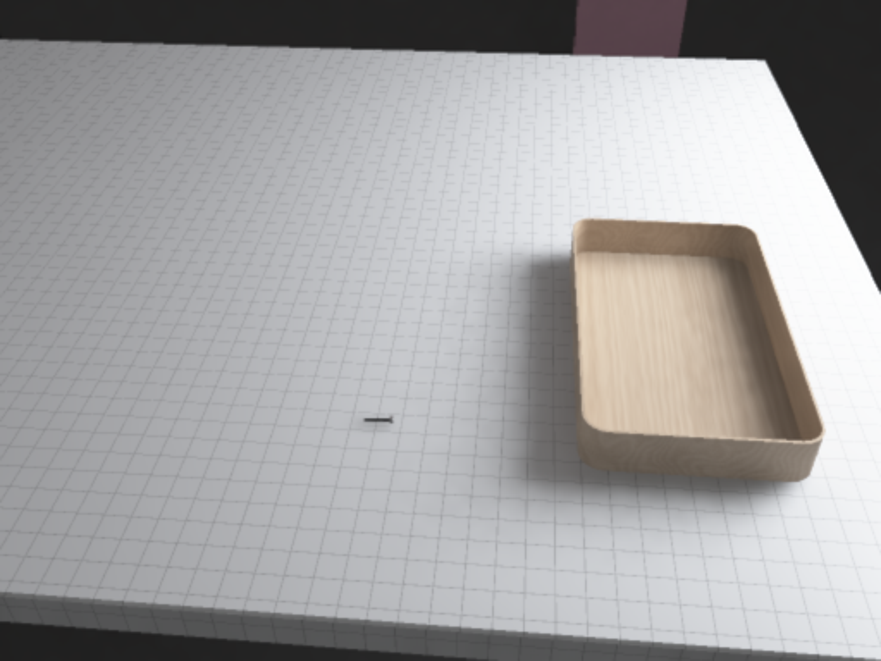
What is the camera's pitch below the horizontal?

about 38 deg

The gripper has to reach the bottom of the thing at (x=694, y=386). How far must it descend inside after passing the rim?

about 0.03 m

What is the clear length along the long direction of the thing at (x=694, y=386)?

about 0.26 m

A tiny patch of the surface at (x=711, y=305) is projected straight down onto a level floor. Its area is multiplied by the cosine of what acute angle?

about 0 deg

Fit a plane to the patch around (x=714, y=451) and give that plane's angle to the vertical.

about 0 deg

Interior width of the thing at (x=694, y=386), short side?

about 0.15 m

